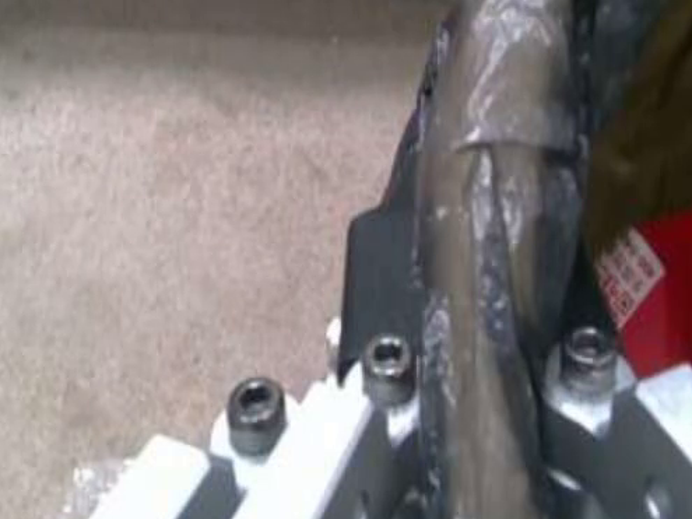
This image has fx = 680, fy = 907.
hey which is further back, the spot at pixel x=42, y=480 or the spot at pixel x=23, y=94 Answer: That's the spot at pixel x=23, y=94.
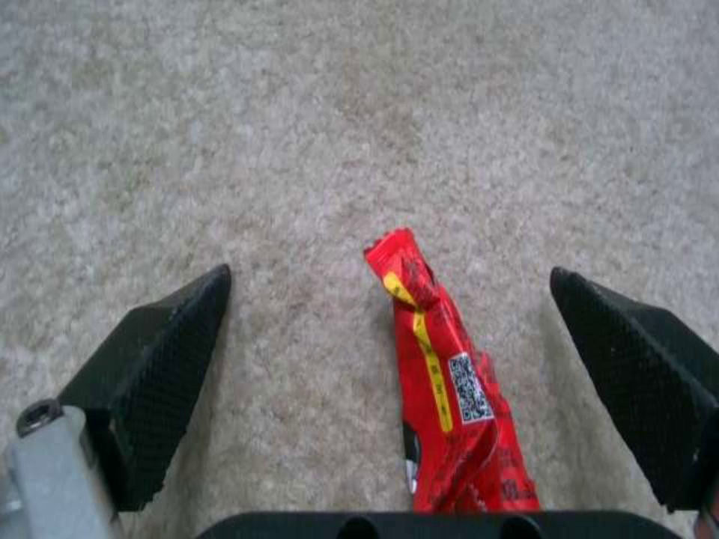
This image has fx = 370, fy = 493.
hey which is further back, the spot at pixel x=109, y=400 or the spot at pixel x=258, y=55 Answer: That's the spot at pixel x=258, y=55.
